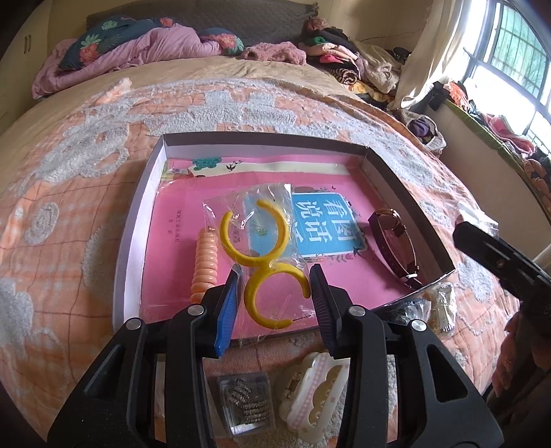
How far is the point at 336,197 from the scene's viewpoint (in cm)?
24.9

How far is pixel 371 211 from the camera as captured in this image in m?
0.250

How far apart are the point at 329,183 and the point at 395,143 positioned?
1.069ft

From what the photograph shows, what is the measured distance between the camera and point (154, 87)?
47.2 centimetres

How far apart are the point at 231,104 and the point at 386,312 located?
46.4 centimetres

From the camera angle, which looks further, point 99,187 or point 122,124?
point 122,124

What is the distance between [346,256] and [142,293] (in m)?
0.186

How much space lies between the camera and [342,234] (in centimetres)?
21.5

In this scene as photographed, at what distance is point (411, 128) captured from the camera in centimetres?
115.9

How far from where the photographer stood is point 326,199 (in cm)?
24.5

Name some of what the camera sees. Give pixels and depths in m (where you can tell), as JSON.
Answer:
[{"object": "orange ribbed hair clip", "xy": [206, 258], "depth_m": 0.153}, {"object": "brown-strapped watch", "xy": [393, 241]}, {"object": "shallow cardboard box", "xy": [138, 221], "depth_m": 0.153}]

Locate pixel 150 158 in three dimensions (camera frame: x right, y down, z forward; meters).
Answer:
(-0.130, -0.064, 0.188)

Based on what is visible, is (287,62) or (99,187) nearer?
(99,187)

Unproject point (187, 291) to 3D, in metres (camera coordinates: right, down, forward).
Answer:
(-0.068, 0.055, 0.148)

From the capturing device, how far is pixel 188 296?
5.72 inches

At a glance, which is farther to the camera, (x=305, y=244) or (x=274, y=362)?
(x=305, y=244)

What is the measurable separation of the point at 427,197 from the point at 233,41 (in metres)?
1.403

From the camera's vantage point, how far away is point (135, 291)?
0.412 ft
